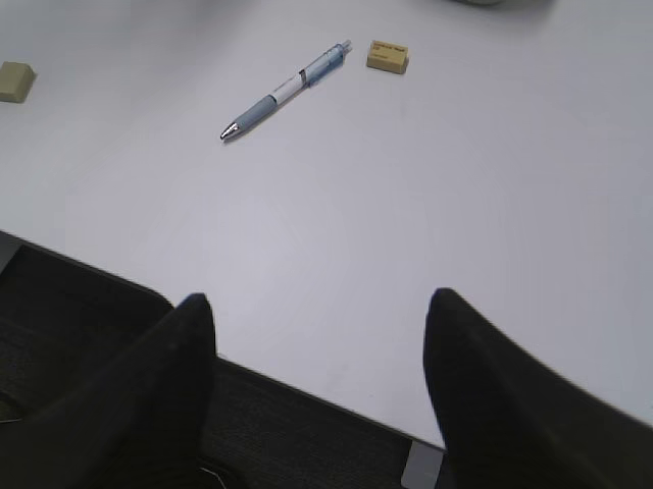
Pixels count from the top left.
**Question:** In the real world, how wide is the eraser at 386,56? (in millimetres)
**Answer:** roughly 23 millimetres

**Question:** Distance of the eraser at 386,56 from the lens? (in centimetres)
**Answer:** roughly 42.4 centimetres

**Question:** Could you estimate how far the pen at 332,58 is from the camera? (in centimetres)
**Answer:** roughly 42.5 centimetres

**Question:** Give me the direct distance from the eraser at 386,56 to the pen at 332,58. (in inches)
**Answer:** roughly 1.8 inches

